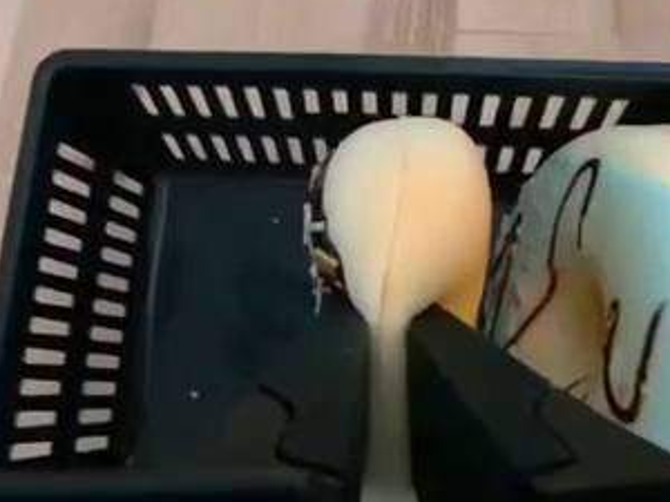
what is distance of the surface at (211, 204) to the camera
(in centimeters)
About 20.7 centimeters from the camera.
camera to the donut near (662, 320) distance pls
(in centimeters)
Somewhere near 11.8 centimeters.
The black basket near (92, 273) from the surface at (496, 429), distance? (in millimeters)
Just about 136 millimeters.
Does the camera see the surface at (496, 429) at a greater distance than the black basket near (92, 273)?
No.
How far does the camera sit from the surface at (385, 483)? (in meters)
It's about 0.098 meters away.
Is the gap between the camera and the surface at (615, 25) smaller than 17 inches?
Yes.
